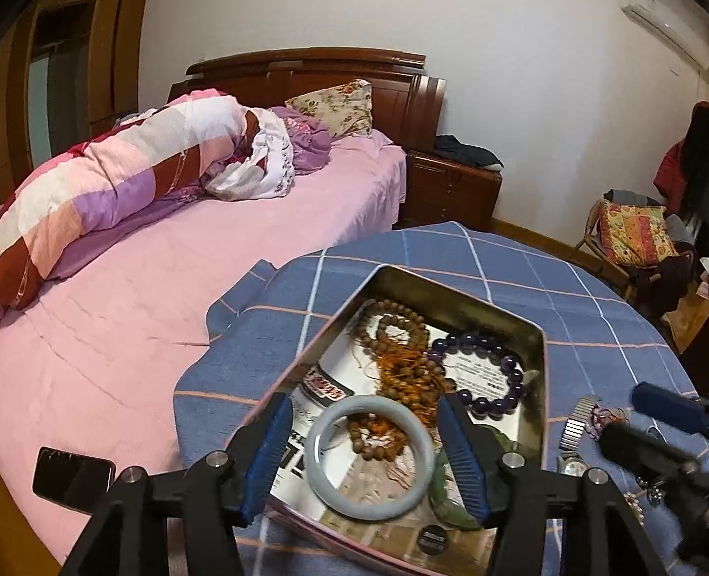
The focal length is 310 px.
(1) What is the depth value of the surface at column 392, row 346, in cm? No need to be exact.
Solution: 22 centimeters
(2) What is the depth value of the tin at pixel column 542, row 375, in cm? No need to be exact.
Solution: 18 centimeters
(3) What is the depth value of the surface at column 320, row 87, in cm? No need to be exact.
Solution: 155 centimeters
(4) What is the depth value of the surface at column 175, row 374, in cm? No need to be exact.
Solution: 35 centimeters
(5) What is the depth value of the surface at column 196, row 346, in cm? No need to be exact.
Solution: 39 centimeters
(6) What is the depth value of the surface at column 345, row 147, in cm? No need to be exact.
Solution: 144 centimeters
